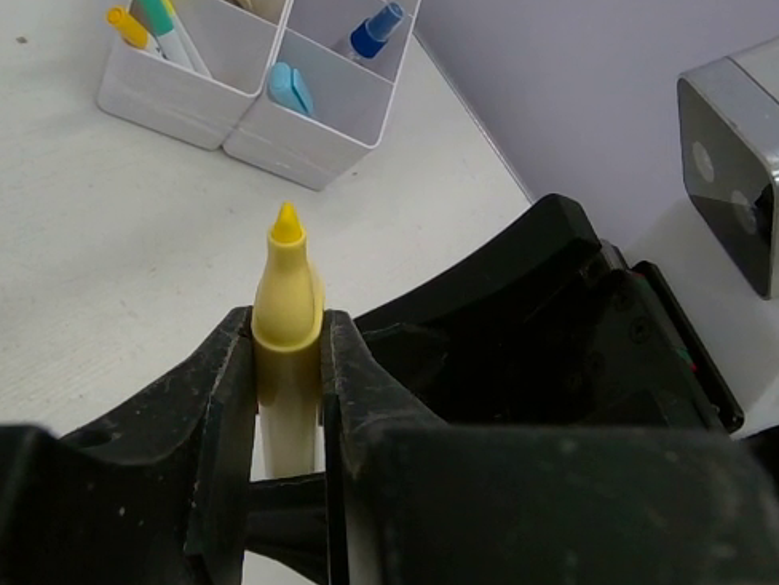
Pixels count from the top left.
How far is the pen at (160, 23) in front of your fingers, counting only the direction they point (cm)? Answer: About 27 cm.
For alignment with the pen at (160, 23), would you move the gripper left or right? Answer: Should be left.
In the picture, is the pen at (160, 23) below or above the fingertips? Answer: In the picture, the pen at (160, 23) is above the fingertips.
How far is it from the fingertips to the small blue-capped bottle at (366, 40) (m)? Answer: roughly 0.34 m
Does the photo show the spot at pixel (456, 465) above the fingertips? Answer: No.
